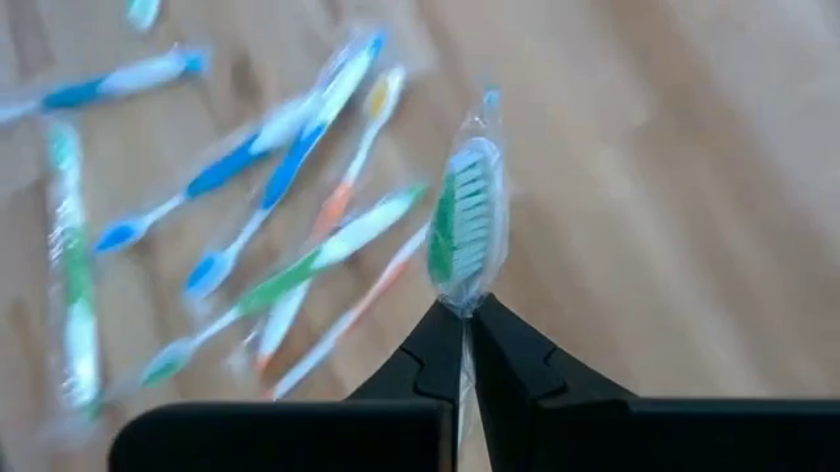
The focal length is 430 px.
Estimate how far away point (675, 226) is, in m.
0.21
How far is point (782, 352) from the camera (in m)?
0.20
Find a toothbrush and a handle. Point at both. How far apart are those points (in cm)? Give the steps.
Toothbrush: pixel (214, 268), depth ≈ 24.9 cm
Handle: pixel (281, 181), depth ≈ 24.5 cm
Offset across the image ≈ 6.5 cm
Depth offset = 24.9 - 24.5 = 0.4 cm
Distance = √(offset across the image² + depth offset²) = √(6.5² + 0.4²) = 6.5 cm
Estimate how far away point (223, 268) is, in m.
0.25
